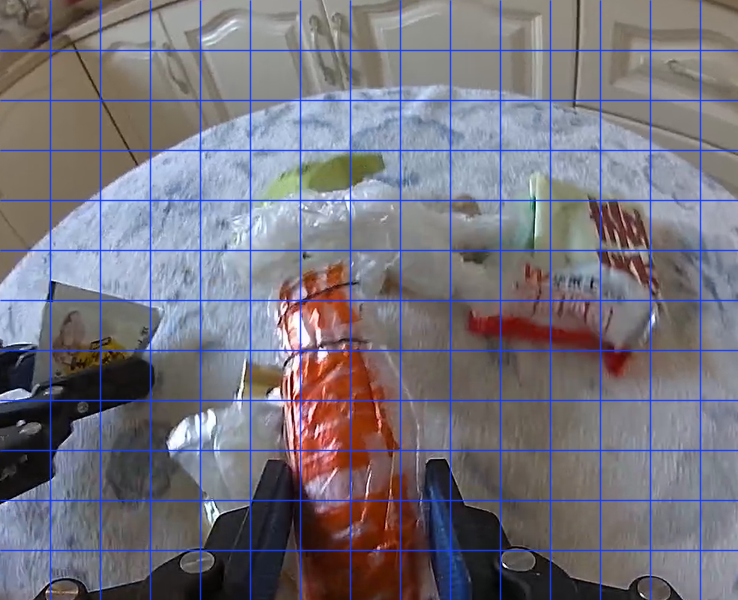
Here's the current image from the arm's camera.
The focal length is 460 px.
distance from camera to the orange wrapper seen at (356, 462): 10.3 cm
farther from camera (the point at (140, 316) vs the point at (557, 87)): The point at (557, 87)
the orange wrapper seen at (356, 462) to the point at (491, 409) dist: 6.9 cm
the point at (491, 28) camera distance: 57.5 cm
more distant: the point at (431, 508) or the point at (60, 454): The point at (60, 454)
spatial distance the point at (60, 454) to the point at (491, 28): 69.6 cm
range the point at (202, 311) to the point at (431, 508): 15.4 cm
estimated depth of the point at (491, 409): 15.5 cm
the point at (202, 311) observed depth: 21.0 cm
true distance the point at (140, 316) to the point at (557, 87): 64.8 cm
